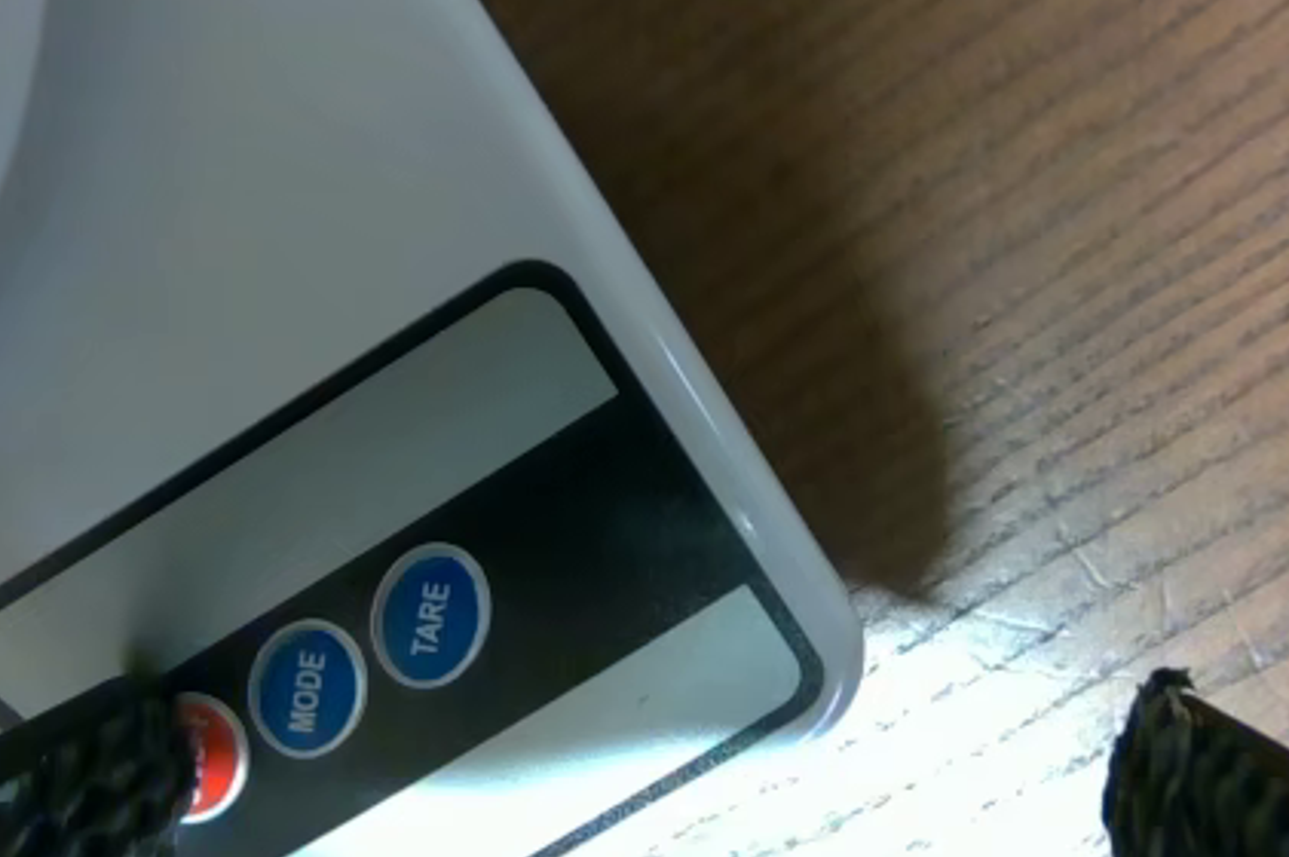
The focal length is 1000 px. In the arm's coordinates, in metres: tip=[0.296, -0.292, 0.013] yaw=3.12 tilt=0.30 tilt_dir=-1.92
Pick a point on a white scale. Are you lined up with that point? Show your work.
White scale: at (304, 454)
Going straight down, the gripper lands at: (642, 722)
Gap right in the picture ~ -0.031 m
Gap up in the picture ~ 0.029 m
Picture right, in the arm's axes = (cos(yaw), sin(yaw)) = (cos(3.12), sin(3.12)) = (-1.000, 0.022)
Picture up, in the arm's axes = (-sin(yaw), cos(yaw)) = (-0.022, -1.000)
Move = gap right * picture right + gap up * picture up = -0.031 * (-1.000, 0.022) + 0.029 * (-0.022, -1.000) = (0.030, -0.030) m
Goal = tip + move = (0.296, -0.292) + (0.030, -0.030) = (0.326, -0.322) m
Length of the move = sqrt(0.030**2 + (-0.030)**2) = 0.042 m
Lined up (within 0.02 m)? 0.042 >= 0.02, so no
